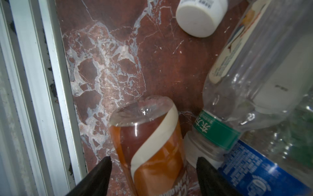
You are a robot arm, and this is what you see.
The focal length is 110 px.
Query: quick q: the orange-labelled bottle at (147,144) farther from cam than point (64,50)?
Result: Nope
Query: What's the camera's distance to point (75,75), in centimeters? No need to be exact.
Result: 13 cm from the camera.
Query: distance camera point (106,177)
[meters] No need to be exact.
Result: It's 0.08 m away.
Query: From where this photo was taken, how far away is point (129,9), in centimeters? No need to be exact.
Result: Roughly 12 cm from the viewpoint.
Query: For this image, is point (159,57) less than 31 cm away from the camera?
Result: Yep
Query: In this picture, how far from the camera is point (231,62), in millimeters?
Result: Looks like 88 mm.
